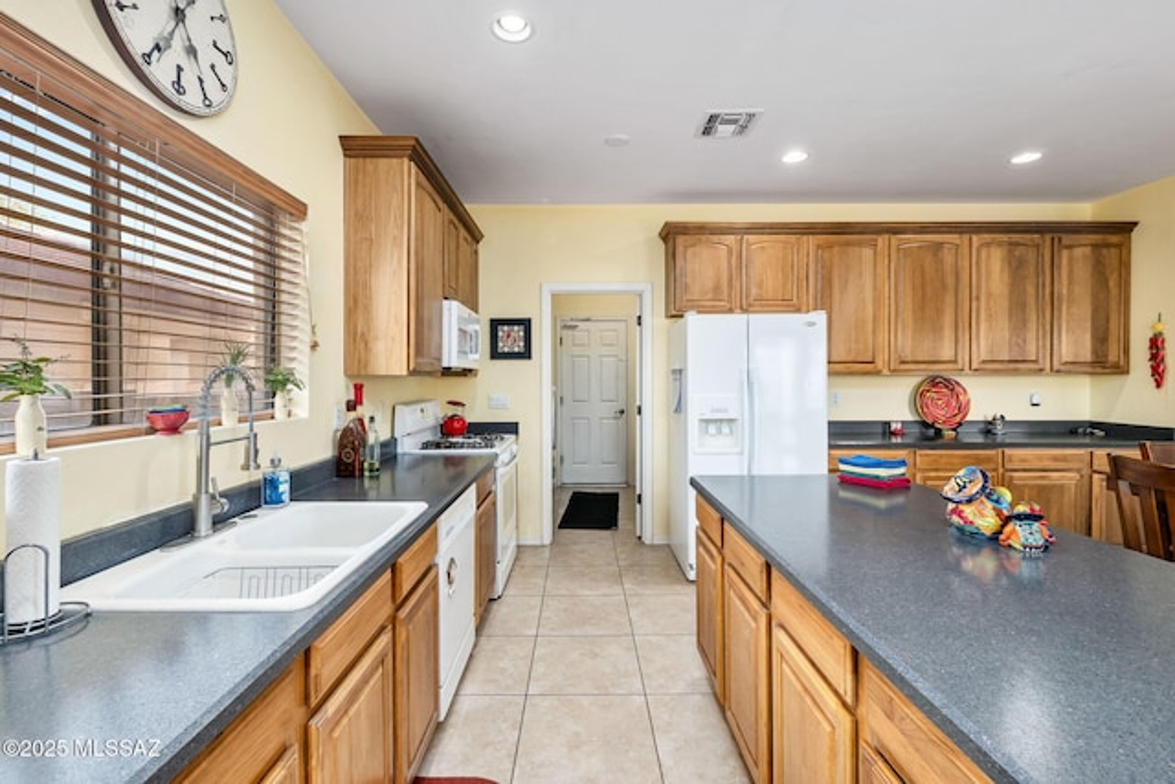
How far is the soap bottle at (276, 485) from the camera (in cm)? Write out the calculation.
Edges: (276, 456), (276, 507)
Physical size ≈ 16.8 cm
Size in the image = 507 - 456 = 51 px
Focal length ≈ 550 px
Distance from the camera = focal length * physical size / size in the image = 550 * 16.8 / 51 = 181.2 cm
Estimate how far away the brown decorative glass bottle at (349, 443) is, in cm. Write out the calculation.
Edges: (350, 399), (350, 478)
Physical size ≈ 34.8 cm
Size in the image = 478 - 399 = 79 px
Distance from the camera = focal length * physical size / size in the image = 550 * 34.8 / 79 = 242.3 cm
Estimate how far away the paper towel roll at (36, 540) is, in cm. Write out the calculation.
Edges: (33, 458), (32, 622)
Physical size ≈ 27.1 cm
Size in the image = sqrt((33 - 32)^2 + (622 - 458)^2) = 164 px
Distance from the camera = focal length * physical size / size in the image = 550 * 27.1 / 164 = 90.9 cm
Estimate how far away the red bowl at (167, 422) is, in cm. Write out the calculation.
Edges: (145, 418), (189, 416)
Physical size ≈ 11.5 cm
Size in the image = sqrt((189 - 145)^2 + (418 - 416)^2) = 44 px
Distance from the camera = focal length * physical size / size in the image = 550 * 11.5 / 44 = 143.8 cm
